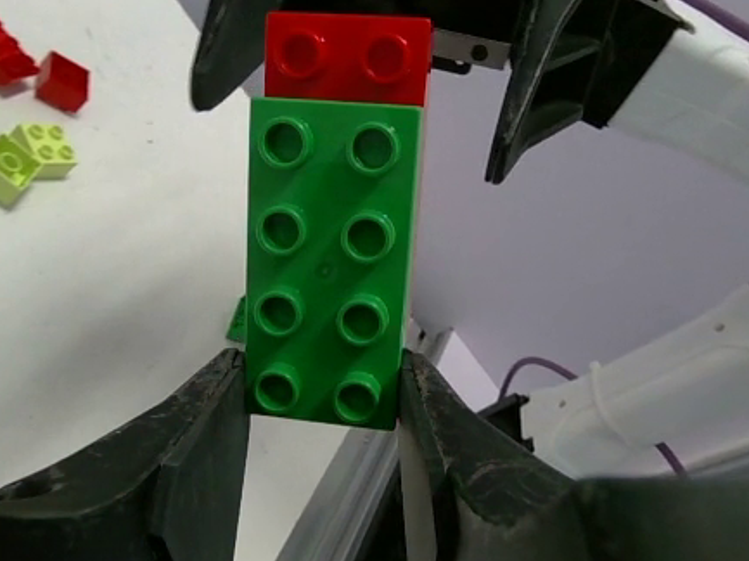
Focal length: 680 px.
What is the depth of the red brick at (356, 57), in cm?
12.9
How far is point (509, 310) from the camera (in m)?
0.809
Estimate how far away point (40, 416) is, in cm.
38.4
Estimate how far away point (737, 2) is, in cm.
59.3
